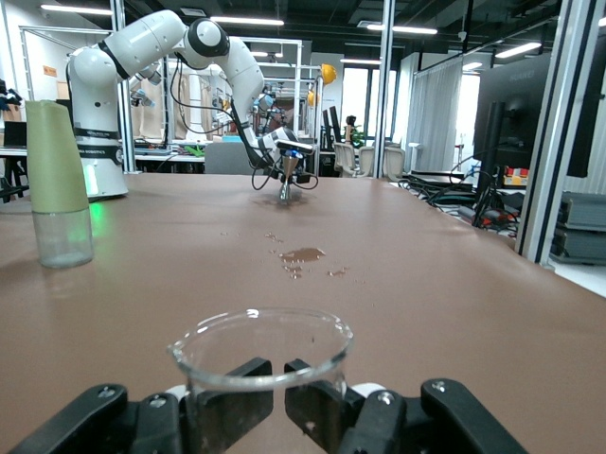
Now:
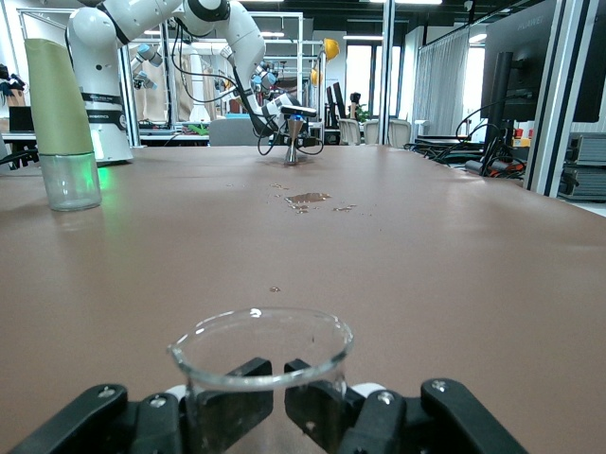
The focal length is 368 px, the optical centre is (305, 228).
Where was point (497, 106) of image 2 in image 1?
[490, 153]
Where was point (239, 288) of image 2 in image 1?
hidden
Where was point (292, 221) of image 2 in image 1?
[285, 289]
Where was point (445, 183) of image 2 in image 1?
[437, 236]
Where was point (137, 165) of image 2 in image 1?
[132, 201]
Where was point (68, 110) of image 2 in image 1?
[65, 168]
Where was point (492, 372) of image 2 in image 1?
out of view
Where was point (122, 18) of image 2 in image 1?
[123, 55]
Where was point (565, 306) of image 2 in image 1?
[557, 425]
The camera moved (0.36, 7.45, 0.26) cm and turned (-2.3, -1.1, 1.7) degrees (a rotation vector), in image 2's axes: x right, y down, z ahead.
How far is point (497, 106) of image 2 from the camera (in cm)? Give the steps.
Same point in image 1: (490, 153)
Lens distortion: small
Without the rotation = (490, 153) rotated by (2.3, 1.1, -1.7) degrees = (498, 131)
Shift in y = 131 - 106 = 25 px
Pixels from centre = 131 - 228 = -97 px
Depth = (focal length * move down - pixels from centre * move ahead) / shift = (368 * 7.45 - (-97) * 0.26) / 25 = (2741.6 - (-25.22)) / 25 = 2766.82 / 25 = 110.7 cm
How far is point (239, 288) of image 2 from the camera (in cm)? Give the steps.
Same point in image 1: hidden, so can't triangulate
Depth ≈ 30.8 cm
